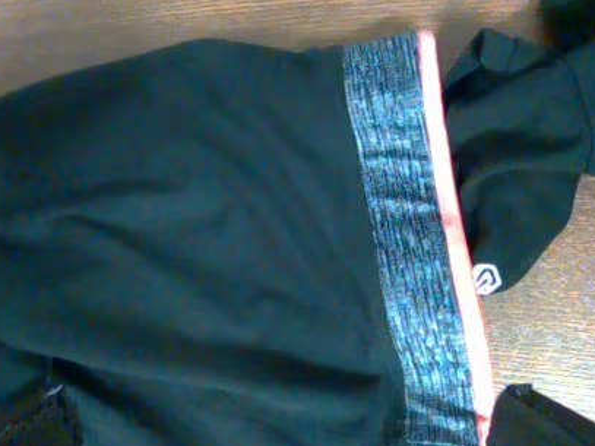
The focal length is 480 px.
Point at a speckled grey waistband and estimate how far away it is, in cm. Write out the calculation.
Pixel: (382, 62)
Edge pixels: (380, 277), (448, 266)
Span in pixels = √((448 − 380)² + (277 − 266)²) = 69 px
Physical span ≈ 3.3 cm
Distance = focal length × physical span / span in pixels = 480 × 3.3 / 69 = 23.0 cm
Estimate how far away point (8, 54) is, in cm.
33.5
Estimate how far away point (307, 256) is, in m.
0.26
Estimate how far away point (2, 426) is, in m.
0.07
